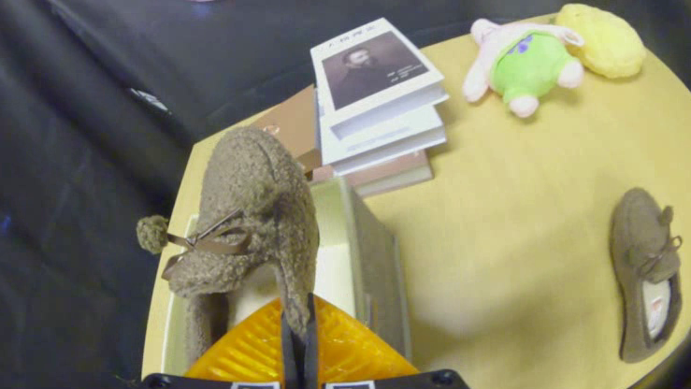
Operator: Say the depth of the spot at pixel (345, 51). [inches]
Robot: Approx. 19.6 in.
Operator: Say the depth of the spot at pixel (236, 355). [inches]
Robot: Approx. 3.6 in.
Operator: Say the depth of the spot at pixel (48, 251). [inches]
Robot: Approx. 16.5 in.
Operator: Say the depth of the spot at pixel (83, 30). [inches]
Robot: Approx. 20.1 in.
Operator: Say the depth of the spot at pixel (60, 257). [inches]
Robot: Approx. 17.6 in.
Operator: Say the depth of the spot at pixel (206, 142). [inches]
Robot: Approx. 29.5 in.
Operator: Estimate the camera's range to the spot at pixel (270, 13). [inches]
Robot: Approx. 25.2 in.
